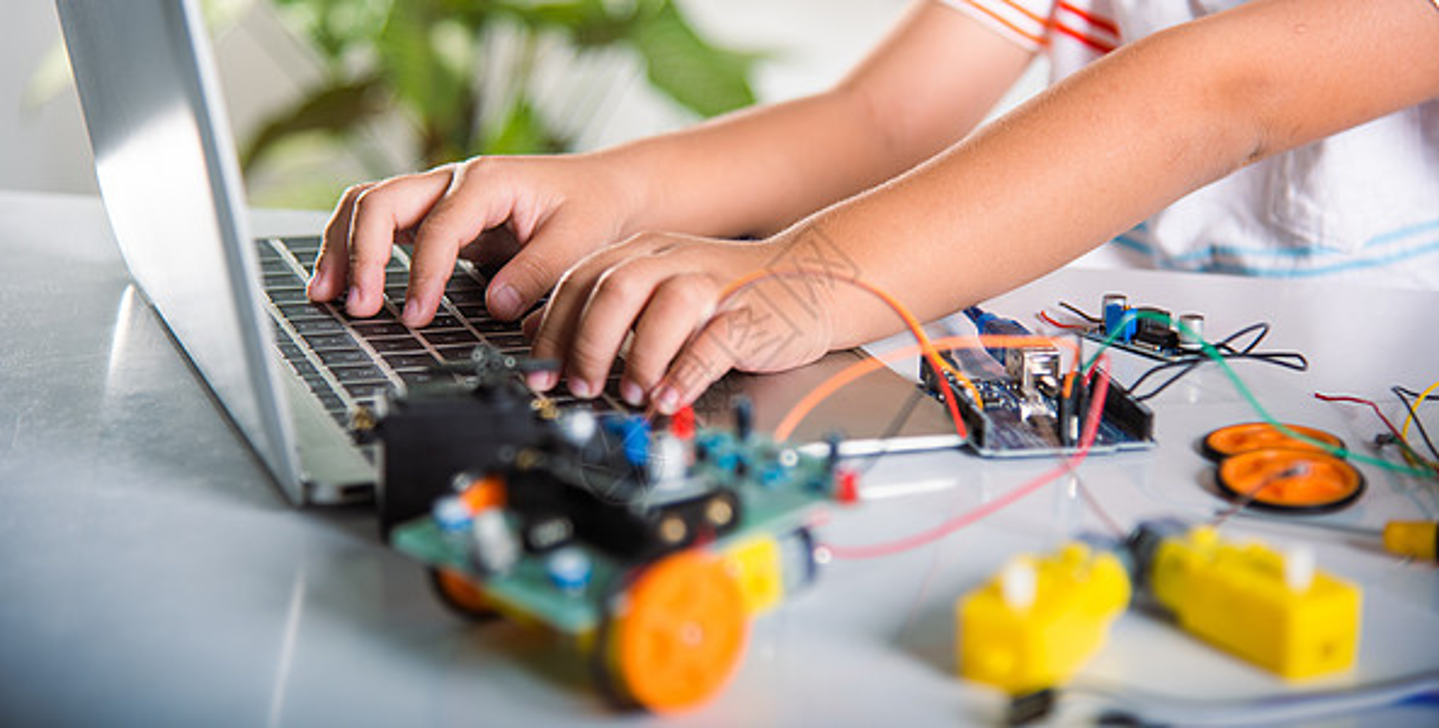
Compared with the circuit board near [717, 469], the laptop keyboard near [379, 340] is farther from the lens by 0.26 m.
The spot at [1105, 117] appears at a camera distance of 0.87 m.
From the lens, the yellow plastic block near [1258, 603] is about 0.58 m away.
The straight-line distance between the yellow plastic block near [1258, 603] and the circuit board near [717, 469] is 0.16 m.
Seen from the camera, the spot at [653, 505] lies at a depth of 0.55 m.
